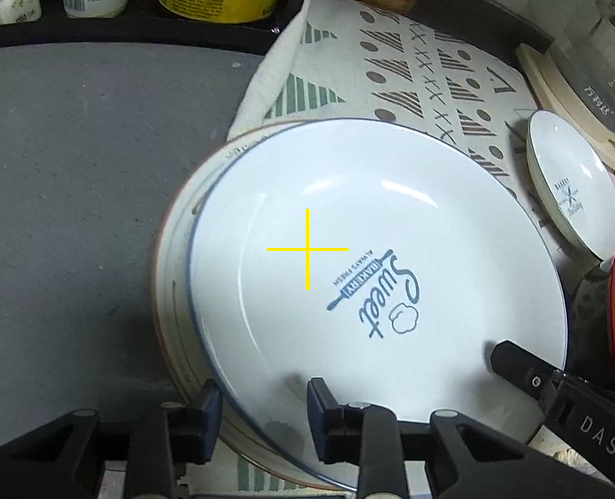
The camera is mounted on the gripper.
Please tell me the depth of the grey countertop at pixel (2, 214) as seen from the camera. I'd say 19.4 cm.
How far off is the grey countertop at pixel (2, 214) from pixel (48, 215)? About 3.3 cm apart.
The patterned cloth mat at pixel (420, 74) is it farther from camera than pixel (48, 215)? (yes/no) Yes.
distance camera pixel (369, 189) 21.5 cm or so.
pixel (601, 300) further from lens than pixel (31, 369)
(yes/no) Yes.
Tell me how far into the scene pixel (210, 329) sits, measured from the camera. The depth is 15.4 cm.
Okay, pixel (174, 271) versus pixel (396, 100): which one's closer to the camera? Pixel (174, 271) is nearer the lens.
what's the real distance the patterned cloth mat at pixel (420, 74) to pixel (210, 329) That's roughly 32.5 cm.
